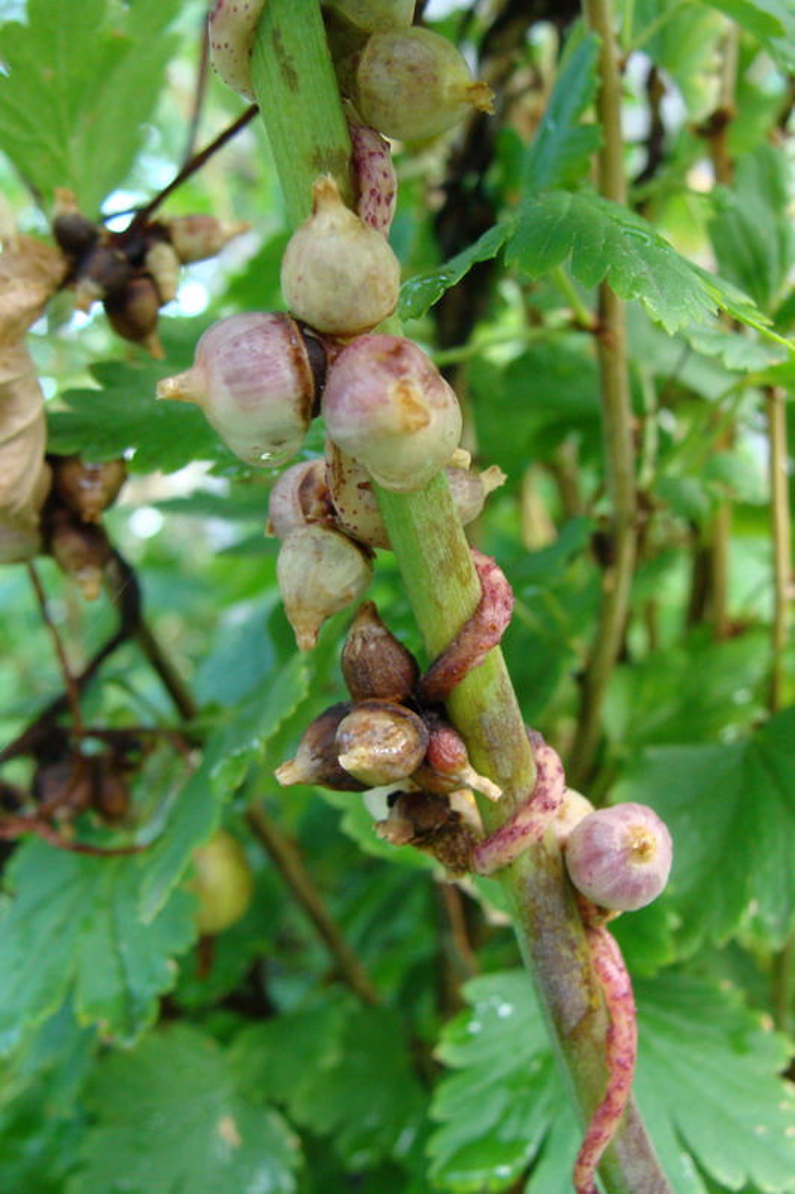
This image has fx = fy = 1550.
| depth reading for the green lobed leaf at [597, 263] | 4.3in |
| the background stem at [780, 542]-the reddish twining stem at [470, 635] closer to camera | the reddish twining stem |
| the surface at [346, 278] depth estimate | 3.5in |
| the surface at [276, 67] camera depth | 3.6in |
